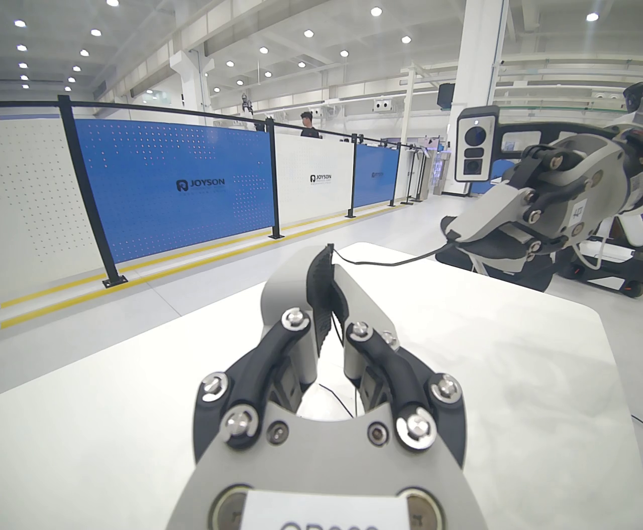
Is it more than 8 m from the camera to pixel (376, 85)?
no
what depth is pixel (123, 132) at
1.41 m
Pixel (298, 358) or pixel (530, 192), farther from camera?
pixel (530, 192)
